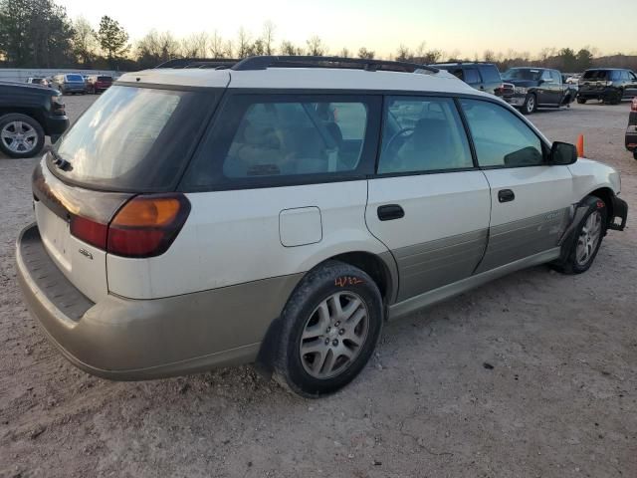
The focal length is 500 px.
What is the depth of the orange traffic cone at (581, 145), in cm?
812.5
